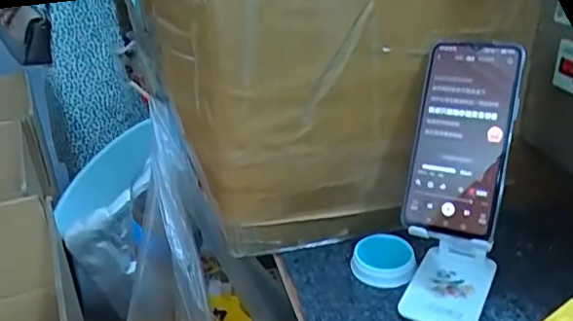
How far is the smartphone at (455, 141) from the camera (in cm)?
45.2
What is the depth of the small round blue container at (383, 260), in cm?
53.0
